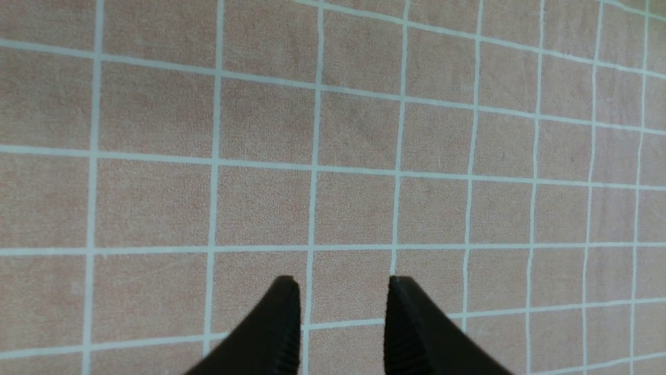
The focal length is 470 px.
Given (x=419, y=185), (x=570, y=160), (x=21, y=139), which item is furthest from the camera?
(x=570, y=160)

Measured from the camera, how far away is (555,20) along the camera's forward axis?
0.935 ft

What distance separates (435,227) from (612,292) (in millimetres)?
148

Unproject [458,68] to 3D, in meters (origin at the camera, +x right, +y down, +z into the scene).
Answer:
(0.068, -0.069, 0.259)

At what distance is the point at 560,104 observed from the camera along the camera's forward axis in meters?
0.288

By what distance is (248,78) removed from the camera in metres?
0.215

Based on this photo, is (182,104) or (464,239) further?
(464,239)

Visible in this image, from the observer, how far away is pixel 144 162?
0.655ft

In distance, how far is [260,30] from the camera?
21.7cm

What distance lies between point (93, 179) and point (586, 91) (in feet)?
0.925

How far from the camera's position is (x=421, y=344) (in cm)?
8.4

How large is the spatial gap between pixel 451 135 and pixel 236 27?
0.413 ft

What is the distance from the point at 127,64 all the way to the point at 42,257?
0.277 feet

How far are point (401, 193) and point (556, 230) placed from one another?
11.3 centimetres

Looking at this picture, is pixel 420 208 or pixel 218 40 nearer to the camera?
pixel 218 40

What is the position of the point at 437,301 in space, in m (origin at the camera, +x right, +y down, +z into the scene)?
(0.057, 0.060, 0.262)

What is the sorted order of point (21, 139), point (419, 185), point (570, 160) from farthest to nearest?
1. point (570, 160)
2. point (419, 185)
3. point (21, 139)

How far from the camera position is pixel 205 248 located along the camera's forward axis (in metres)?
0.212

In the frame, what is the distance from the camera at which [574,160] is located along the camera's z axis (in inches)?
11.62

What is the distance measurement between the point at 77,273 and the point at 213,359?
0.466 ft

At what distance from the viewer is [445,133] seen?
0.846ft

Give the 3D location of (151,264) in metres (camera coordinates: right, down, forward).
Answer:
(-0.079, 0.030, 0.203)

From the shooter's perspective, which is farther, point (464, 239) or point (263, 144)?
point (464, 239)
